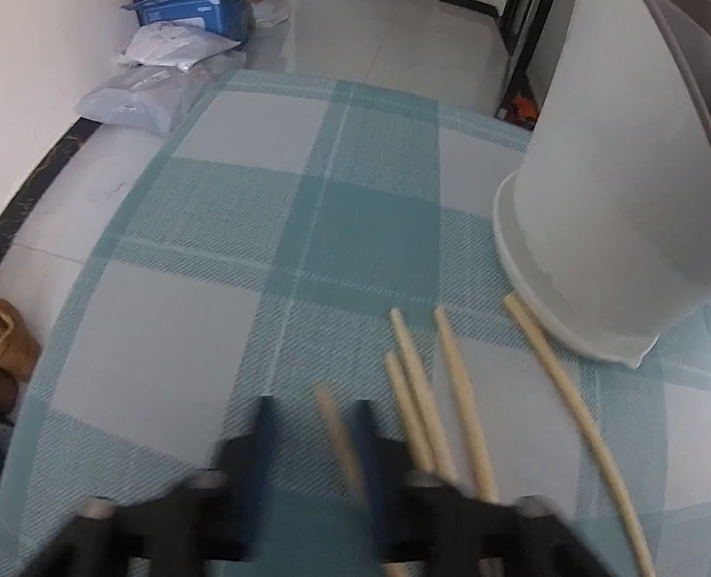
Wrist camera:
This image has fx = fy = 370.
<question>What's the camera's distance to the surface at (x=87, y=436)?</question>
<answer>Roughly 10.2 centimetres.</answer>
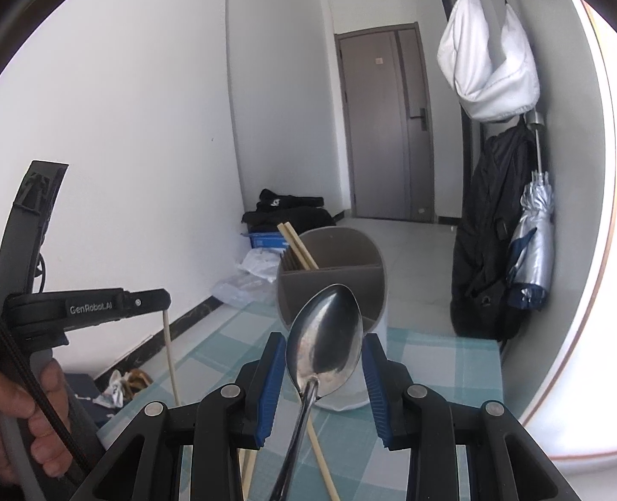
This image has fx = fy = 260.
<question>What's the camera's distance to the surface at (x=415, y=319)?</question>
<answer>Roughly 103.4 centimetres.</answer>
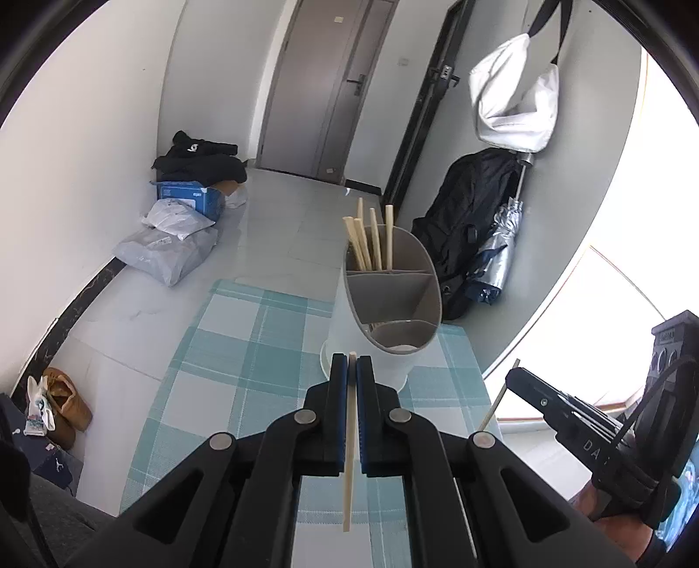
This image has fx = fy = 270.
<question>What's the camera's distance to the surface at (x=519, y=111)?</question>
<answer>Roughly 36.5 centimetres.</answer>
